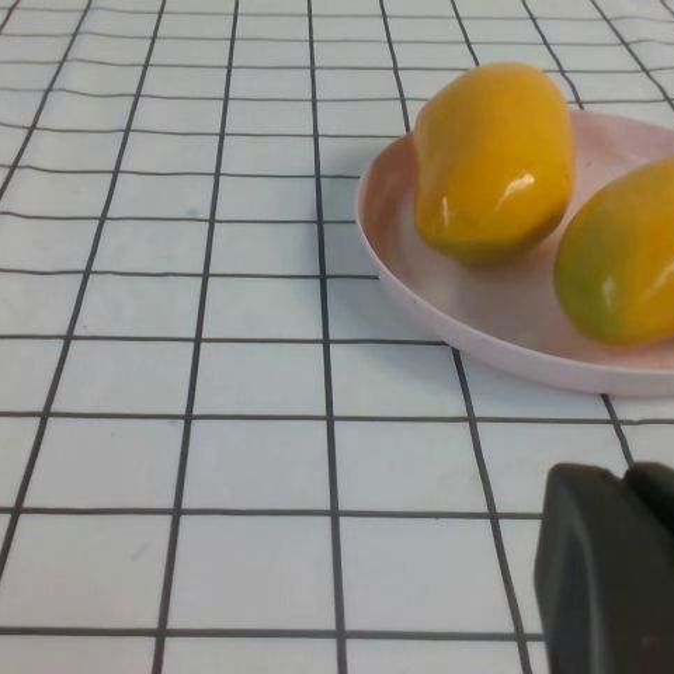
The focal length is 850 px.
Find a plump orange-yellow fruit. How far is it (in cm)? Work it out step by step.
Pixel: (494, 153)
Edge pixels: (417, 166), (572, 161)
Apparent size = √((572 − 417)² + (166 − 161)²) = 155 px
Physical size ≈ 5.7 cm
Depth = focal length × physical size / apparent size = 850 × 5.7 / 155 = 31.3 cm
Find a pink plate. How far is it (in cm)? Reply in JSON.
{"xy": [501, 315], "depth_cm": 31.7}
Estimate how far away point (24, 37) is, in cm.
51.4
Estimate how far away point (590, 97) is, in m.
0.457
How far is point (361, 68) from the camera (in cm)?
48.5
